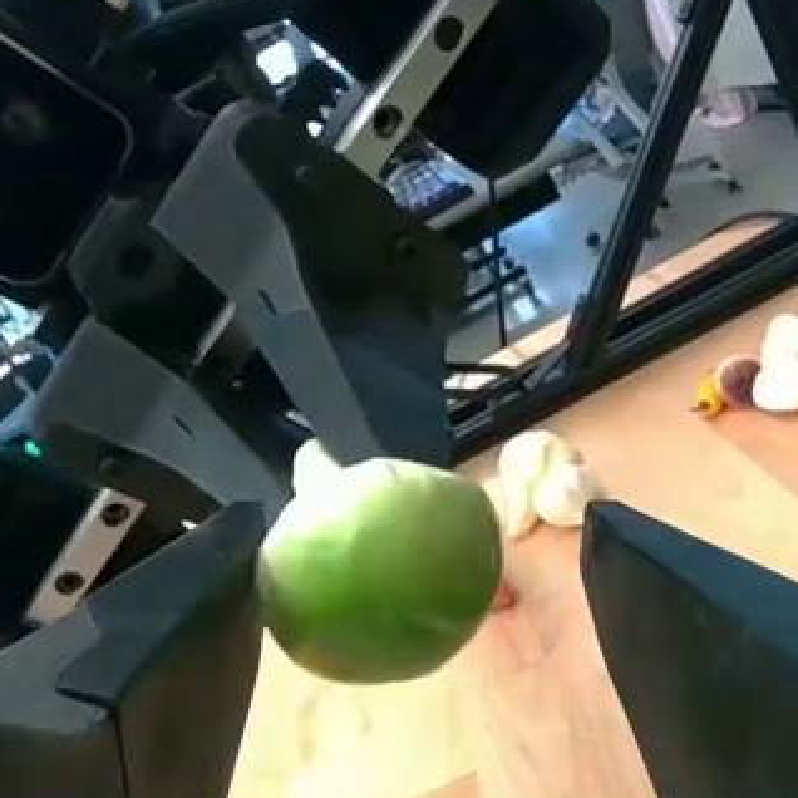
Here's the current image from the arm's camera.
**What would you say the width of the small pale green ball is?**
about 2.8 cm

